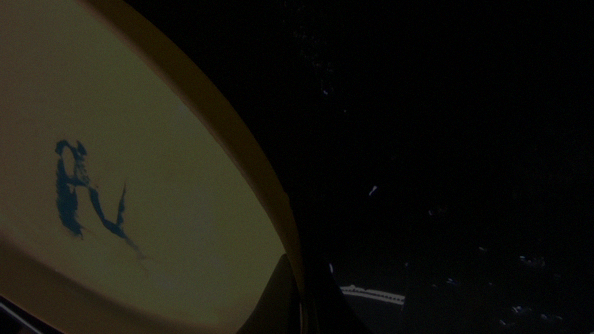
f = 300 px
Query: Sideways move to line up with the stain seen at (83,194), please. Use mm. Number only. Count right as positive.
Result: -87
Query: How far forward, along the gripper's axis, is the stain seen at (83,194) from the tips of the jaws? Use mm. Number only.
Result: 34
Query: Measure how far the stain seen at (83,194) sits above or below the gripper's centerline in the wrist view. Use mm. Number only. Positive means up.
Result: 9
